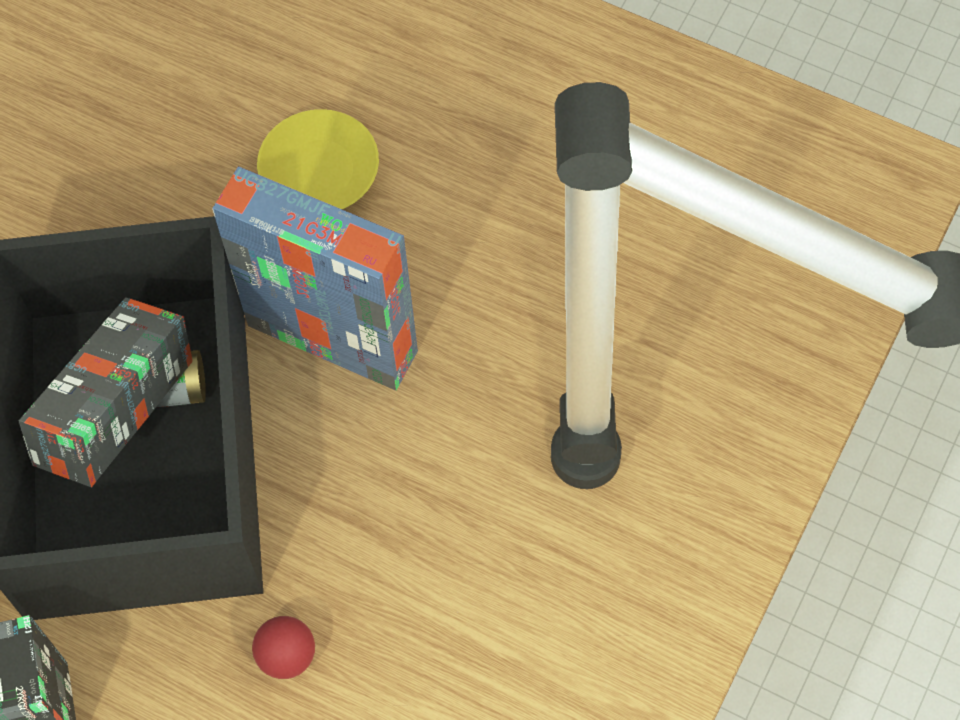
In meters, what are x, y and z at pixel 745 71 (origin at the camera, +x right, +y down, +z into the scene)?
(0.327, -0.356, 2.347)

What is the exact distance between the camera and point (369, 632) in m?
2.06

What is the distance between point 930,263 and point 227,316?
0.77 metres

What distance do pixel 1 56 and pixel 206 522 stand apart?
2.257 feet

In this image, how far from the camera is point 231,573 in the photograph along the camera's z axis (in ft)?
6.58

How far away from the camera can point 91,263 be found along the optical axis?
2.12 m

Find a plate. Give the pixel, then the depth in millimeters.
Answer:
(321,156), 2304 millimeters

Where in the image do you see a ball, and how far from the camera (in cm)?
(283, 647), 198.4 cm

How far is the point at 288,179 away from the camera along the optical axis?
2292 millimetres

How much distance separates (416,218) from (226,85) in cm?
30.5

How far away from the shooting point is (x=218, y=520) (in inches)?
83.13

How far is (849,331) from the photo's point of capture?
219.5cm

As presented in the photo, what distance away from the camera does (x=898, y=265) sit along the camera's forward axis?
1.60m

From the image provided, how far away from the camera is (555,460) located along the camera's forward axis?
6.894 ft

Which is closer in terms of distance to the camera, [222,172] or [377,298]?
[377,298]

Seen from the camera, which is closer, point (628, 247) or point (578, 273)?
point (578, 273)

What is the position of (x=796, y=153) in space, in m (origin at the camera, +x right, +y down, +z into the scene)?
(0.382, -0.249, 2.296)

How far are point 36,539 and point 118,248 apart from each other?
33.5cm

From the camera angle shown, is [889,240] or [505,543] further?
[889,240]
